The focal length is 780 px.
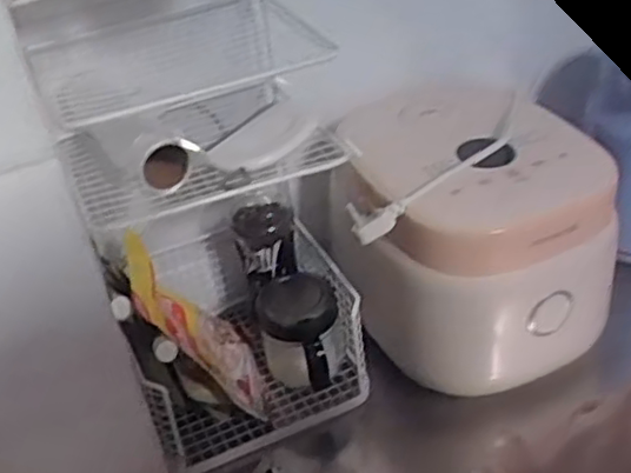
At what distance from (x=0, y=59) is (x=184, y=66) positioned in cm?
31.3

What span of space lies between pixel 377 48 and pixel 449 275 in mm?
352

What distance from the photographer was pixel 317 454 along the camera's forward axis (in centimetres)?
79.5

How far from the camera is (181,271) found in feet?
2.883

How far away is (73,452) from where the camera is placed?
608 millimetres

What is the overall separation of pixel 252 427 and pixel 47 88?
1.239 feet

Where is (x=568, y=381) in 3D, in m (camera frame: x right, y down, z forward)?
(0.258, 0.148, 0.800)

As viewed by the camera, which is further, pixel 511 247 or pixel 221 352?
pixel 221 352

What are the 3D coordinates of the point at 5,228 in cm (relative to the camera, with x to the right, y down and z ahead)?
(-19.9, -0.5, 49.9)

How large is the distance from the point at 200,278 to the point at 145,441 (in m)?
0.272

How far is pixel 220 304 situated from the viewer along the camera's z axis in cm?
91.1

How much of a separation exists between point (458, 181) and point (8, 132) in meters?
0.387

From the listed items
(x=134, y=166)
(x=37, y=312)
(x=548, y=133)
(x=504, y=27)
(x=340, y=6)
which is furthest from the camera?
(x=504, y=27)

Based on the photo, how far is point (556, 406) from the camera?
0.800 m

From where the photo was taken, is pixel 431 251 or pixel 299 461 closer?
pixel 431 251

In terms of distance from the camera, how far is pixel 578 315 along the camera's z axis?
72.3 cm

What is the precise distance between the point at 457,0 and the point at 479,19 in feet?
0.190

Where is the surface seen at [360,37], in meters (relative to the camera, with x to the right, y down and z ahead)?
(0.052, -0.227, 0.889)

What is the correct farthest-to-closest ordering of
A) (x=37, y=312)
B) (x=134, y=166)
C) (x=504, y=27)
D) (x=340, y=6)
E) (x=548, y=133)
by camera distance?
(x=504, y=27) → (x=340, y=6) → (x=548, y=133) → (x=134, y=166) → (x=37, y=312)

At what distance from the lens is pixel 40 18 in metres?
0.658

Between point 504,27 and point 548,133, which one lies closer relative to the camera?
point 548,133

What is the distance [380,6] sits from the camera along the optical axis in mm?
849

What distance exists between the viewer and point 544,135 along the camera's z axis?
743 millimetres
